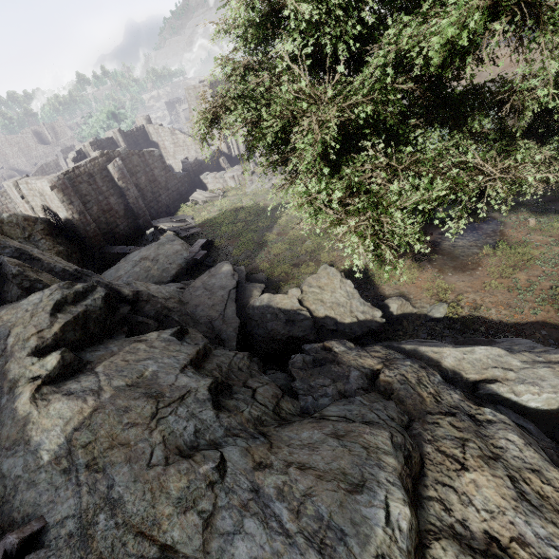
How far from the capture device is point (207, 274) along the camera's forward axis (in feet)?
52.8

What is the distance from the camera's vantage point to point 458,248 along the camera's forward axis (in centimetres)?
1447

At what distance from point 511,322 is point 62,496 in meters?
12.8

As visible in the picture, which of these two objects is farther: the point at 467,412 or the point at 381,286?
the point at 381,286

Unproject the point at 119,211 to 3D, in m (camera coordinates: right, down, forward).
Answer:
(-13.83, -5.89, 25.62)

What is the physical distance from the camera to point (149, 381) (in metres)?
5.45

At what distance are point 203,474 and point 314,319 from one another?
7.76m

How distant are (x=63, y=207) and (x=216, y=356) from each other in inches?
842

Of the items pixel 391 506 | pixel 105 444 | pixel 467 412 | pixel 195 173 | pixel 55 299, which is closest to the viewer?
pixel 391 506

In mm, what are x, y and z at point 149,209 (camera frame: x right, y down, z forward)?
(-12413, -6697, 28459)

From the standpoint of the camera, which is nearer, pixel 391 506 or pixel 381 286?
pixel 391 506

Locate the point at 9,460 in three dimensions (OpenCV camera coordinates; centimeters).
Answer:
(-413, 276, 452)

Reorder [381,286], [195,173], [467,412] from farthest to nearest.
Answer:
[195,173]
[381,286]
[467,412]

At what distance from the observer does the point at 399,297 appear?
12.2m

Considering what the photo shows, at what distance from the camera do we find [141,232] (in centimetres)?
2795

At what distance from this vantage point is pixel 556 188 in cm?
1586

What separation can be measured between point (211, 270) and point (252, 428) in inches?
503

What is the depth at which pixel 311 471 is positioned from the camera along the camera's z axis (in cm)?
383

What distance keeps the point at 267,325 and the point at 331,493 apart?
823 cm

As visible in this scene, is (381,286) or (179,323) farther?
(381,286)

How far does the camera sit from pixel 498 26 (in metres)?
5.34

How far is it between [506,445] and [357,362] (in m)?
2.84

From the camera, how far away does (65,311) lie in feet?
25.6
